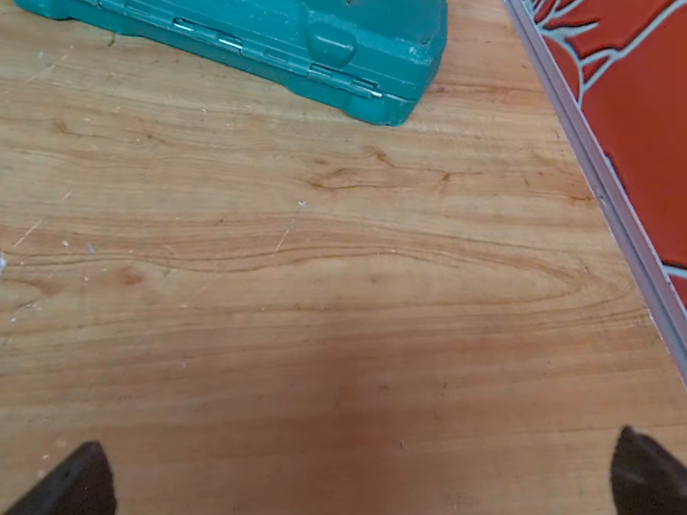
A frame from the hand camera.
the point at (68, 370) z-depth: 19.8 cm
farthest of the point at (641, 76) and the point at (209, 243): the point at (641, 76)
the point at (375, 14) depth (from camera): 26.0 cm
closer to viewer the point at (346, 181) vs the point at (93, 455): the point at (93, 455)
